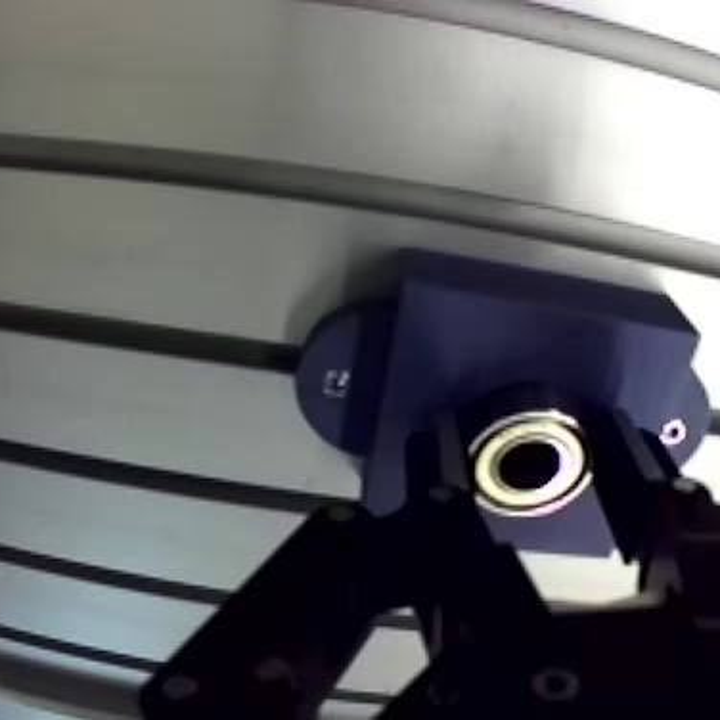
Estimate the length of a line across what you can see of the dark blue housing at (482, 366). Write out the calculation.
True size ≈ 10.6 cm
Opposite edges: (298, 397), (696, 332)
Size in pixels = sqrt((696 - 298)^2 + (397 - 332)^2) = 403 px
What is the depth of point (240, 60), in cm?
16.2
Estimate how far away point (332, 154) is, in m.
0.174
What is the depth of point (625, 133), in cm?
17.1
